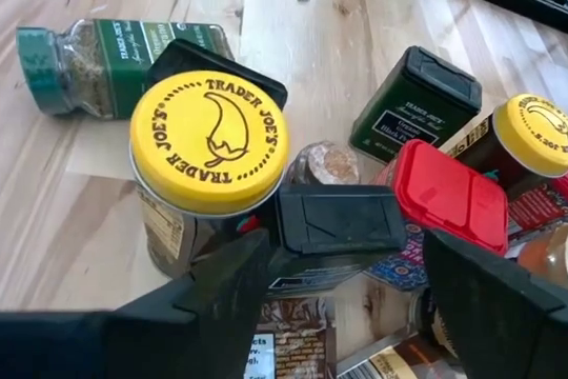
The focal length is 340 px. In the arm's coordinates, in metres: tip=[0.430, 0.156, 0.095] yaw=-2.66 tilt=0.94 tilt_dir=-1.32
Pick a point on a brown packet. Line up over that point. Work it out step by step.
Brown packet: at (293, 352)
Spot straight below the gripper: (283, 309)
Offset right in the image ~ 0.006 m
Offset up in the image ~ -0.021 m
Image right, in the arm's axes = (cos(yaw), sin(yaw)) = (cos(-2.66), sin(-2.66)) = (-0.886, -0.463)
Image up, in the arm's axes = (-sin(yaw), cos(yaw)) = (0.463, -0.886)
Move = offset right * image right + offset up * image up = 0.006 * (-0.886, -0.463) + (-0.021) * (0.463, -0.886) = (-0.015, 0.016) m
Goal = tip + move = (0.430, 0.156) + (-0.015, 0.016) = (0.415, 0.172) m
Length of the move = sqrt((-0.015)**2 + 0.016**2) = 0.022 m
Lined up already (within 0.02 m)? 0.022 >= 0.02, so no
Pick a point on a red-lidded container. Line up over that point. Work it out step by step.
Red-lidded container: at (558, 203)
Spot straight below the gripper: (283, 309)
Offset right in the image ~ 0.163 m
Offset up in the image ~ 0.065 m
Image right, in the arm's axes = (cos(yaw), sin(yaw)) = (cos(-2.66), sin(-2.66)) = (-0.886, -0.463)
Image up, in the arm's axes = (-sin(yaw), cos(yaw)) = (0.463, -0.886)
Move = offset right * image right + offset up * image up = 0.163 * (-0.886, -0.463) + 0.065 * (0.463, -0.886) = (-0.114, -0.133) m
Goal = tip + move = (0.430, 0.156) + (-0.114, -0.133) = (0.316, 0.023) m
Length of the move = sqrt((-0.114)**2 + (-0.133)**2) = 0.175 m
Lined up already (within 0.02 m)? 0.175 >= 0.02, so no
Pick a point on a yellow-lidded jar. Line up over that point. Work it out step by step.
Yellow-lidded jar: at (207, 132)
Spot straight below the gripper: (283, 309)
Offset right in the image ~ -0.050 m
Offset up in the image ~ 0.028 m
Image right, in the arm's axes = (cos(yaw), sin(yaw)) = (cos(-2.66), sin(-2.66)) = (-0.886, -0.463)
Image up, in the arm's axes = (-sin(yaw), cos(yaw)) = (0.463, -0.886)
Move = offset right * image right + offset up * image up = -0.050 * (-0.886, -0.463) + 0.028 * (0.463, -0.886) = (0.057, -0.002) m
Goal = tip + move = (0.430, 0.156) + (0.057, -0.002) = (0.487, 0.154) m
Length of the move = sqrt(0.057**2 + (-0.002)**2) = 0.057 m
Lined up already (within 0.02 m)? 0.057 >= 0.02, so no
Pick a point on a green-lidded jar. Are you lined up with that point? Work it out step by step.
Green-lidded jar: at (85, 63)
Spot straight below the gripper: (283, 309)
Offset right in the image ~ -0.122 m
Offset up in the image ~ 0.106 m
Image right, in the arm's axes = (cos(yaw), sin(yaw)) = (cos(-2.66), sin(-2.66)) = (-0.886, -0.463)
Image up, in the arm's axes = (-sin(yaw), cos(yaw)) = (0.463, -0.886)
Move = offset right * image right + offset up * image up = -0.122 * (-0.886, -0.463) + 0.106 * (0.463, -0.886) = (0.157, -0.037) m
Goal = tip + move = (0.430, 0.156) + (0.157, -0.037) = (0.587, 0.119) m
Length of the move = sqrt(0.157**2 + (-0.037)**2) = 0.161 m
Lined up (within 0.02 m)? 0.161 >= 0.02, so no
